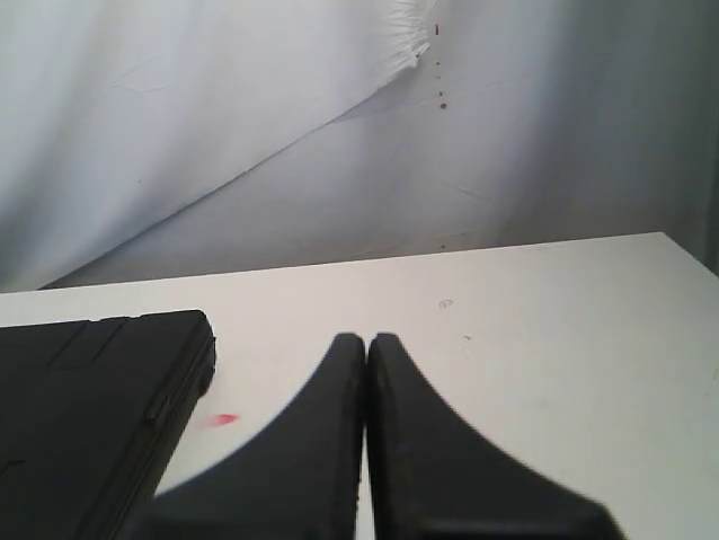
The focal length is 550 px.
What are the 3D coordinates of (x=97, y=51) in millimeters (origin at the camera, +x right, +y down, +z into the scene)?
(-387, -323, 815)

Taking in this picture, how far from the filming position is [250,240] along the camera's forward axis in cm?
97.5

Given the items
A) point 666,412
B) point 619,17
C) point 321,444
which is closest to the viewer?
point 321,444

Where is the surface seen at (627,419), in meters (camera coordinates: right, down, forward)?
(0.200, 0.112, 0.424)

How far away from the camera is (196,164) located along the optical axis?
898 millimetres

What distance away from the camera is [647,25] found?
791 millimetres

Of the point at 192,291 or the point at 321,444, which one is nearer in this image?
the point at 321,444

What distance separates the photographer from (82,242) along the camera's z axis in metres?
0.985

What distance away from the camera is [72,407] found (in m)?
0.412

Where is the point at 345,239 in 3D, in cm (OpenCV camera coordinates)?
(-2.4, -5.3, 96.1)

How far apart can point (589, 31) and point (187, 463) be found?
0.772m

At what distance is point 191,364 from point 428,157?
1.814ft

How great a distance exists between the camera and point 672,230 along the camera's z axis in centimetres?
93.6

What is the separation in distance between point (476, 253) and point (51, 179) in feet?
2.293

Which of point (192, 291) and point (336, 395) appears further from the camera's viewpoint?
point (192, 291)

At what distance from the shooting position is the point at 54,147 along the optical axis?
88.7 centimetres

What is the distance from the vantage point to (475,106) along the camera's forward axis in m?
0.853

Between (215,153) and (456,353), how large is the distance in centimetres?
55.5

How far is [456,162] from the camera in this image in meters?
0.893

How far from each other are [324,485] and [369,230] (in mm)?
894

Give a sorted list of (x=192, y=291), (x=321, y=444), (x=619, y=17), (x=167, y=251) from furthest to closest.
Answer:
(x=167, y=251) → (x=619, y=17) → (x=192, y=291) → (x=321, y=444)

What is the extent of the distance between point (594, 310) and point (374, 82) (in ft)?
1.537
